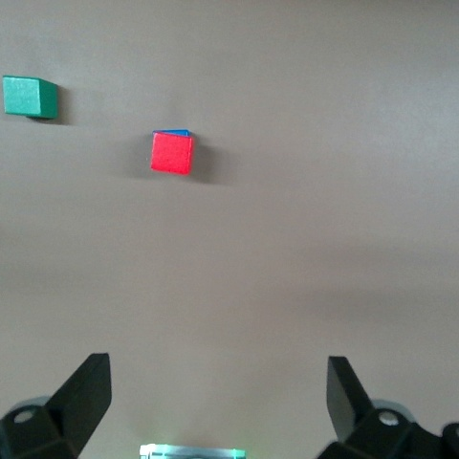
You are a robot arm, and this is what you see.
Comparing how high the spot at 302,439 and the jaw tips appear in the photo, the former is lower.
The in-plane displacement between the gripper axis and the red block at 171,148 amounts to 8.5 cm left and 12.9 cm up.
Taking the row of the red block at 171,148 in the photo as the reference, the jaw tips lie below it.
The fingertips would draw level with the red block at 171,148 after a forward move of 33.8 cm.
